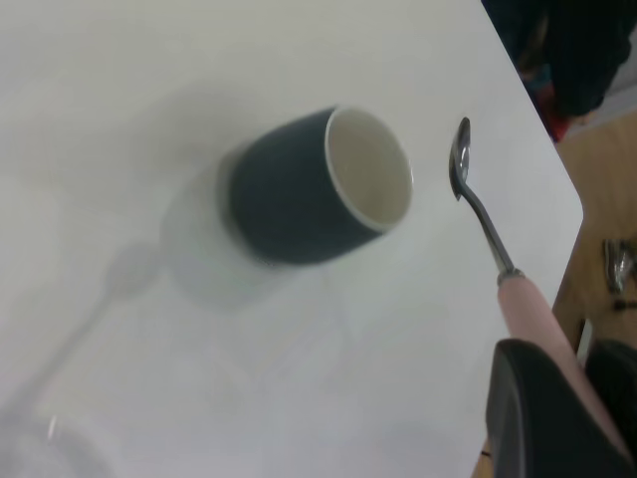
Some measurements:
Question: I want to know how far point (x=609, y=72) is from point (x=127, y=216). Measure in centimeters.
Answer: 102.0 cm

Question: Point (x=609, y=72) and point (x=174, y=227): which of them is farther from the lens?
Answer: Point (x=609, y=72)

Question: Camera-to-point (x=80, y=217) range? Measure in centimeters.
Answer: 31.6 cm

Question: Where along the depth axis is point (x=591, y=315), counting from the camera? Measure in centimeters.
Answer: 268.0 cm

